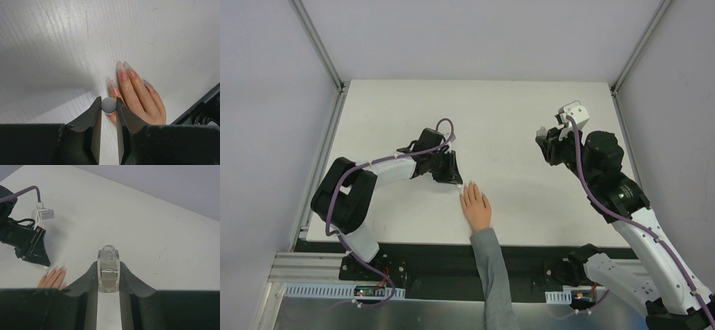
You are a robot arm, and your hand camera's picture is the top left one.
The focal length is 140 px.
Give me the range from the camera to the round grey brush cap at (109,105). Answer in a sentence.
Looking through the camera, the round grey brush cap at (109,105) is about 12.9 centimetres away.
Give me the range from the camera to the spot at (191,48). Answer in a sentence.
Looking through the camera, the spot at (191,48) is about 24.8 centimetres away.
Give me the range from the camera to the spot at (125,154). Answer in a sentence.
Looking through the camera, the spot at (125,154) is about 6.3 centimetres away.
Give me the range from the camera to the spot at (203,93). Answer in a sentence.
Looking through the camera, the spot at (203,93) is about 38.0 centimetres away.
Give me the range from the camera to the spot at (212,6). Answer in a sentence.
Looking through the camera, the spot at (212,6) is about 23.2 centimetres away.
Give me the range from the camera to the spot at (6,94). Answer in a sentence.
Looking through the camera, the spot at (6,94) is about 11.4 centimetres away.
